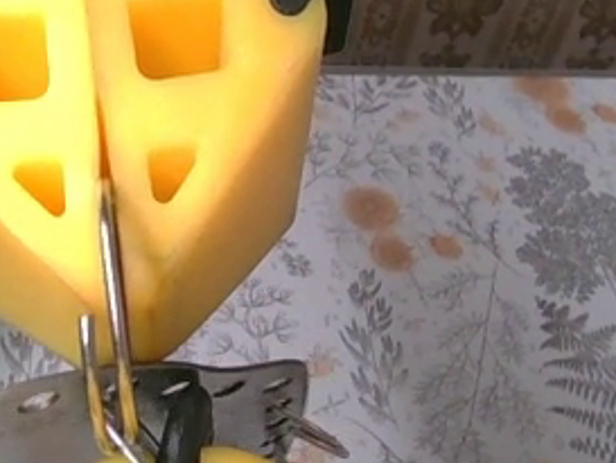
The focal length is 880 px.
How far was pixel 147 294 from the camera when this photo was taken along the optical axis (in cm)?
8.2

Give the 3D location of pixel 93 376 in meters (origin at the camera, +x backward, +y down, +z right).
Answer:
(-0.086, 0.014, -0.021)

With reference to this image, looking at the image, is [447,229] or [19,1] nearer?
[19,1]

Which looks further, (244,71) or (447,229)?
(447,229)

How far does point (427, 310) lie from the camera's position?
577 millimetres

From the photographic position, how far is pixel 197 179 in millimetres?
85

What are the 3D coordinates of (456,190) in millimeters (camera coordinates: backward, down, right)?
(-654, -30, 104)

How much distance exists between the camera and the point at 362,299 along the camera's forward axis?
57.2 centimetres

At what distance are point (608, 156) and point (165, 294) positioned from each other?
0.673 m

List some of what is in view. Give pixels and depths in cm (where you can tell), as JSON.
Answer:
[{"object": "keyring", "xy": [107, 267]}, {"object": "dark-headed key", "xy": [177, 418], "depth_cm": 9.1}, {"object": "flat silvery key", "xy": [32, 441]}, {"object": "smaller ring", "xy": [120, 310]}]

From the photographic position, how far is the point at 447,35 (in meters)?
0.808

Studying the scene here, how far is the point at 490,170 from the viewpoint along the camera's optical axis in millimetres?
675

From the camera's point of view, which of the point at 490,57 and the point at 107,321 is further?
the point at 490,57

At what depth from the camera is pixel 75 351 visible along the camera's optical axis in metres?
0.089

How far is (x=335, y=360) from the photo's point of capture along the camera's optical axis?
53.8 centimetres

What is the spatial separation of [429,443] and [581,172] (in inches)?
10.79
